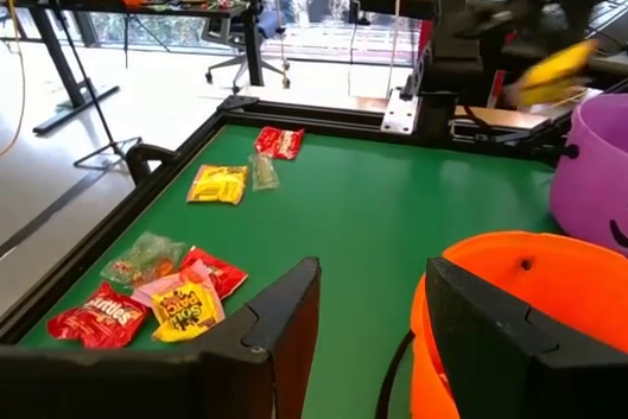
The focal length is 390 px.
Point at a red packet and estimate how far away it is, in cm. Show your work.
Location: (279, 141)
Opposite edges: (255, 141), (299, 145)
Size in the image = √((299 − 255)² + (145 − 141)²) = 44 px
Actual size ≈ 7.1 cm
Distance from the camera = focal length × actual size / size in the image = 390 × 7.1 / 44 = 62.9 cm
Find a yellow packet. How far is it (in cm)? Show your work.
Location: (219, 185)
Opposite edges: (193, 182), (245, 185)
Size in the image = √((245 − 193)² + (185 − 182)²) = 52 px
Actual size ≈ 7.4 cm
Distance from the camera = focal length × actual size / size in the image = 390 × 7.4 / 52 = 55.5 cm
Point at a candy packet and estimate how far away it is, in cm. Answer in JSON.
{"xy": [102, 323], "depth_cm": 34.7}
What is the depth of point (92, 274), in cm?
40.9
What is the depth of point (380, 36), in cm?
316.3
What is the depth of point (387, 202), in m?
0.51
